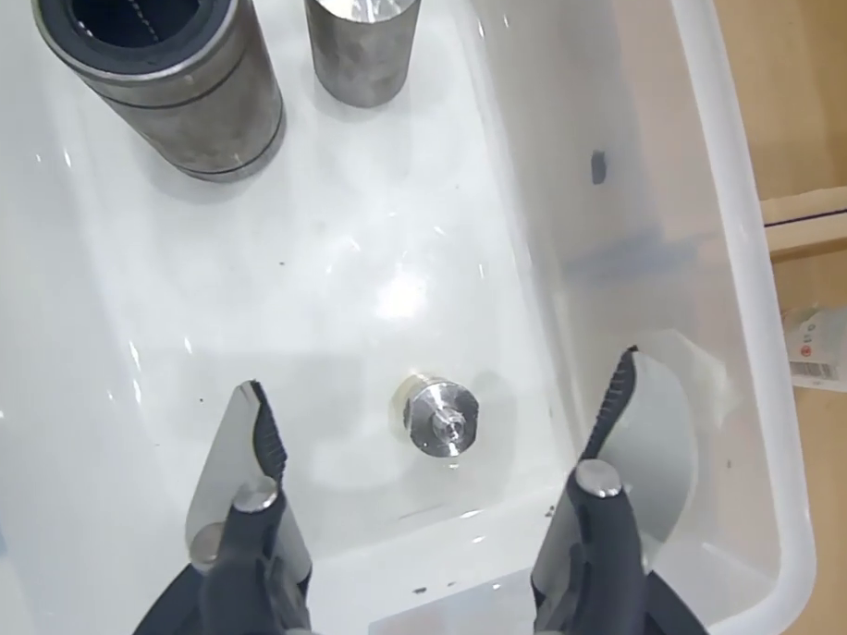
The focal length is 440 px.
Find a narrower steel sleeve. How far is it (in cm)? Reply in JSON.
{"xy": [364, 14], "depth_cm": 12.9}
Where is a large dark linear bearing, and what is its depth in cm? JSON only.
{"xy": [162, 64], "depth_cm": 10.4}
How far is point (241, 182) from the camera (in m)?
0.17
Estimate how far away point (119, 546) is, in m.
0.17
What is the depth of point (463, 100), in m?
0.18
